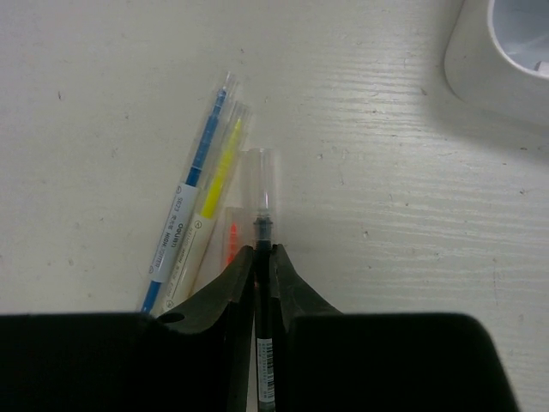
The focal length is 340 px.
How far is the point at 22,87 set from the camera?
0.17 m

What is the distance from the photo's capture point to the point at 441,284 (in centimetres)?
13.9

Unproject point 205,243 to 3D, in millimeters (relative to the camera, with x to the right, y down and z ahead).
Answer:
(-32, 16, 153)

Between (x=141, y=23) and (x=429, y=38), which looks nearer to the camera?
(x=429, y=38)

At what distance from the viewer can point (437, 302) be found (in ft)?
0.46

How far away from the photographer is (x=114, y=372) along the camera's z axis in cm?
3.0

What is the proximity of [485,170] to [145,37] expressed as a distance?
15.8 cm

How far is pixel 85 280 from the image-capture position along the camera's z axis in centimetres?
16.8

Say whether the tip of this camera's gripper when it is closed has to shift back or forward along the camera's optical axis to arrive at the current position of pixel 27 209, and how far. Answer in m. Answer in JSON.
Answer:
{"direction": "forward", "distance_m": 0.023}

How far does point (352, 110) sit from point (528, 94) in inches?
2.35

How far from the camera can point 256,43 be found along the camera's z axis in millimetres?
146

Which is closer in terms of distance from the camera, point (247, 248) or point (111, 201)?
point (247, 248)

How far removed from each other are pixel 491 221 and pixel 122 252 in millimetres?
164

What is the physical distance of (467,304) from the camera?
0.14m

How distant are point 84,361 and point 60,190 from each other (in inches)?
6.50

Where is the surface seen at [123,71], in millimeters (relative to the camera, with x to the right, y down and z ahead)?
(-72, -64, 158)

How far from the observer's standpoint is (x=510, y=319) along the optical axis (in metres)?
0.14

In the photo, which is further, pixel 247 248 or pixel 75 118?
pixel 75 118

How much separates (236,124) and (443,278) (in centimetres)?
10.9

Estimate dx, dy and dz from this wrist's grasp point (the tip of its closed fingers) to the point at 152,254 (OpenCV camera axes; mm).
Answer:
(-54, 3, 11)

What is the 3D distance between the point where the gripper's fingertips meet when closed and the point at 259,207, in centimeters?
2.0

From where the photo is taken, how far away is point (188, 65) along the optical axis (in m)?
0.15

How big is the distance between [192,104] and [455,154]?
0.373 feet

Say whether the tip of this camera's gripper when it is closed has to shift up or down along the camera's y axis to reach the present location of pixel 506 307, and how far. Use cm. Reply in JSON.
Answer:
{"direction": "down", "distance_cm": 2.1}

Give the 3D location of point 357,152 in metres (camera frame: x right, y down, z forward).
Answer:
(0.034, -0.023, 0.141)
